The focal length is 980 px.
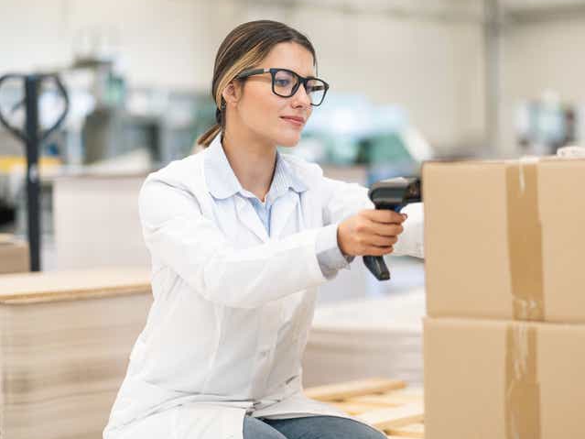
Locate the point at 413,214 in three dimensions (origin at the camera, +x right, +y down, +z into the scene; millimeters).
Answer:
(240, -11, 1951)

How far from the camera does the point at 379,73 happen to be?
14919 mm

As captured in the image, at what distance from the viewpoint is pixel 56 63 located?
10770mm

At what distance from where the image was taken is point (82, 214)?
5.29 meters

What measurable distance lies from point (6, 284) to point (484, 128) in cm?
1465

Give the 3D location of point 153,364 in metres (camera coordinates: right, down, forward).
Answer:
(-0.27, 0.28, 1.89)

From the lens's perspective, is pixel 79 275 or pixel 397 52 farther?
pixel 397 52

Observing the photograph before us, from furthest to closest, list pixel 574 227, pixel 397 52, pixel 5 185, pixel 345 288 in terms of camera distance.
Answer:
pixel 397 52 → pixel 5 185 → pixel 345 288 → pixel 574 227

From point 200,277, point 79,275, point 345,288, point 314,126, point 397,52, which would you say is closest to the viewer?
point 200,277

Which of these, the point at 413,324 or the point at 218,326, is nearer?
the point at 218,326

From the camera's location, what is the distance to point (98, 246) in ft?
17.3

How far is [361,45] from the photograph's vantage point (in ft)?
48.3

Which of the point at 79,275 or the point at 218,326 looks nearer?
the point at 218,326

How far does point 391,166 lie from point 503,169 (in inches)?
389

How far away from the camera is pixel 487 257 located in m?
1.37

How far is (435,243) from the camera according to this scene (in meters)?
1.40

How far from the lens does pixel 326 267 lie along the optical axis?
1579 millimetres

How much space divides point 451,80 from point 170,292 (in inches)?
585

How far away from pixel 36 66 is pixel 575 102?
9047mm

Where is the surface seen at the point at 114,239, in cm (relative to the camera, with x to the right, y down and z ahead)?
(-95, 11, 525)

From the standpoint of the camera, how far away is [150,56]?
11742 millimetres

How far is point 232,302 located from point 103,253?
3.72 metres

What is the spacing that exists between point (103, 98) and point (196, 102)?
3131mm
